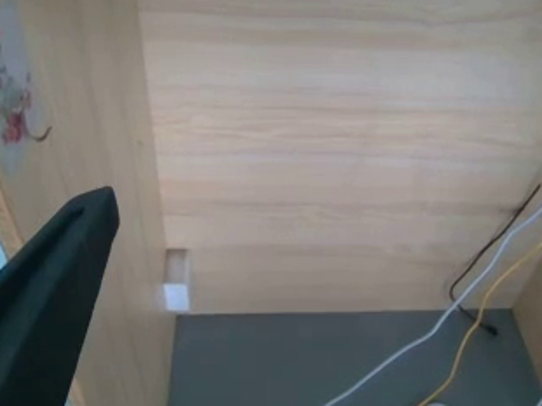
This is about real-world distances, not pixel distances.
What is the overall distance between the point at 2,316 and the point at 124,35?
60.1 cm

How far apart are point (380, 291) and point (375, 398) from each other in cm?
20.6

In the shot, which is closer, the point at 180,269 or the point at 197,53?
the point at 197,53

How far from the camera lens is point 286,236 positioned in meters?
1.030

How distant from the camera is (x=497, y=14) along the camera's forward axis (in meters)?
0.765

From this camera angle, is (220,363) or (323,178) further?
(220,363)

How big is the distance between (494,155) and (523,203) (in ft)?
0.445

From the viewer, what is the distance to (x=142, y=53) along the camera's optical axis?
2.502 feet

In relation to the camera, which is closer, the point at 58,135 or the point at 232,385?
the point at 58,135

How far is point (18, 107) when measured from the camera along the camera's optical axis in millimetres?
329

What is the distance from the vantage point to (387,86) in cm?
83.1

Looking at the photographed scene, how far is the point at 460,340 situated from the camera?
115.0cm

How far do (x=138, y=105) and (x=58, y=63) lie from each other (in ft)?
1.116

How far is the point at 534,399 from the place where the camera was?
3.543 ft

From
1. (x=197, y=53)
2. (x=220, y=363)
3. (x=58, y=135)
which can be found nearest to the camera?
(x=58, y=135)

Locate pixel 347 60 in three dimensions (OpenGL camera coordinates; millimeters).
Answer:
(103, 190, -799)

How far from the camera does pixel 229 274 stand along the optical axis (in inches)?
42.92

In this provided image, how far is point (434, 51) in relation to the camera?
797 millimetres

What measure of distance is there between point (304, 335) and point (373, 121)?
0.476 metres

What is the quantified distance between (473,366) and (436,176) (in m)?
0.415

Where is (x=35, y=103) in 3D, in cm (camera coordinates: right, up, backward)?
(-13.8, 5.8, -35.7)

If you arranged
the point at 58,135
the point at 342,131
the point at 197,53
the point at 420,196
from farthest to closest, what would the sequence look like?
the point at 420,196, the point at 342,131, the point at 197,53, the point at 58,135

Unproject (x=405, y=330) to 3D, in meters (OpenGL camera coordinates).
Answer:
(0.268, -0.257, -1.160)
